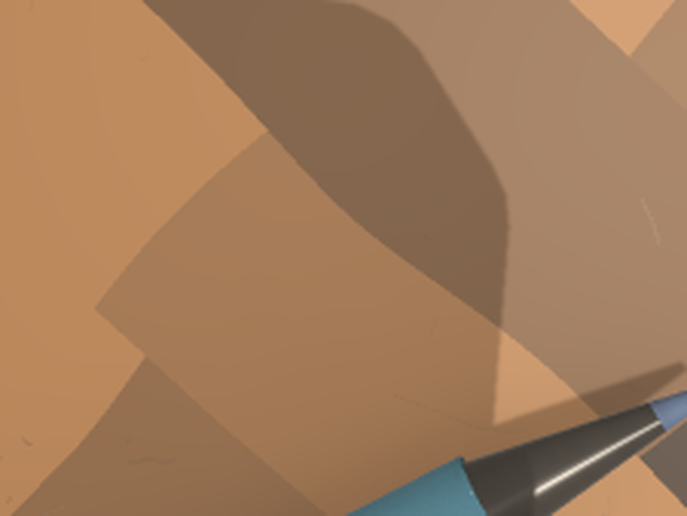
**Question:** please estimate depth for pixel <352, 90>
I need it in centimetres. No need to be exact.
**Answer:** It's 16 centimetres away.

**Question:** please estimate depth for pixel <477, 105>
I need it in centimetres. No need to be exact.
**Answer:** It's 16 centimetres away.

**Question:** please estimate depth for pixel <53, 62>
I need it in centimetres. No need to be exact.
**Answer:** It's 16 centimetres away.

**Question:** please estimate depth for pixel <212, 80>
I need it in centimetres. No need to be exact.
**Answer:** It's 16 centimetres away.

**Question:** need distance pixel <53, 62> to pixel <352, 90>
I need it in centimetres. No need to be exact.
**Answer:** It comes to 4 centimetres.

